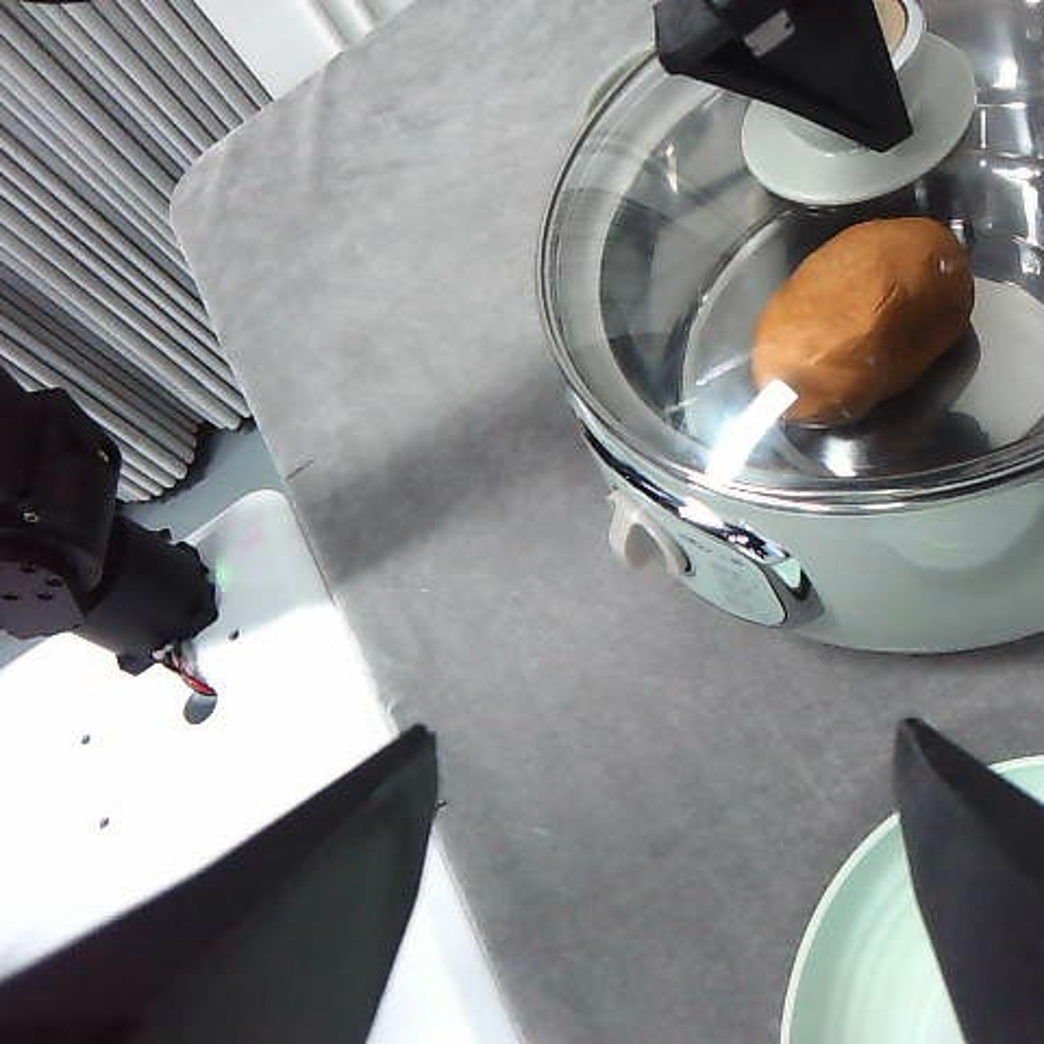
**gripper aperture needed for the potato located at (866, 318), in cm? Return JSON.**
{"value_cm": 8.1}

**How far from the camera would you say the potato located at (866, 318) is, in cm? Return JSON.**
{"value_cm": 34.4}

